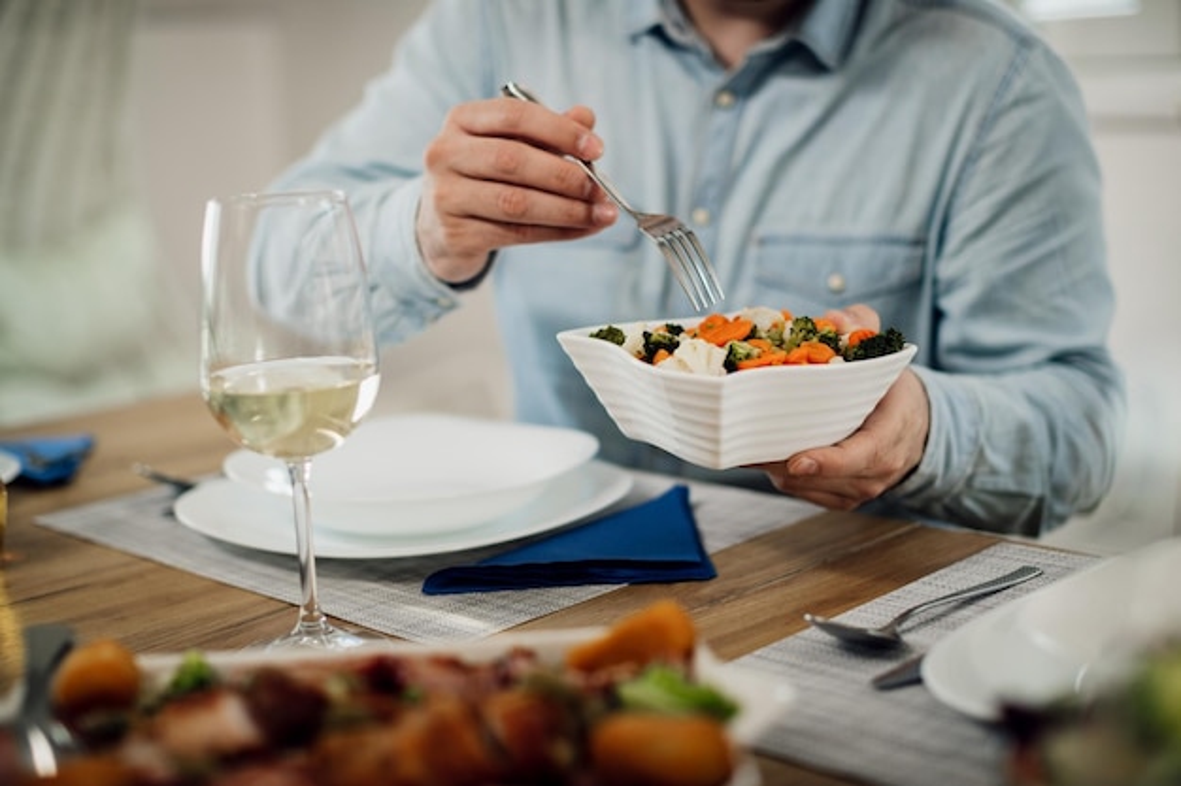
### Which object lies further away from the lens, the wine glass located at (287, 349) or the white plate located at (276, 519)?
The white plate

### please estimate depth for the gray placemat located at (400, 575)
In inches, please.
43.5 in

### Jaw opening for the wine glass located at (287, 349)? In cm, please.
8.4 cm

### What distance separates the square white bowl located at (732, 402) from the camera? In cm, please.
100.8 cm

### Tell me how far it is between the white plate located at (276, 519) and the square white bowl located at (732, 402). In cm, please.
31.2 cm

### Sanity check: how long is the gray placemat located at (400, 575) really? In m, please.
0.427 m

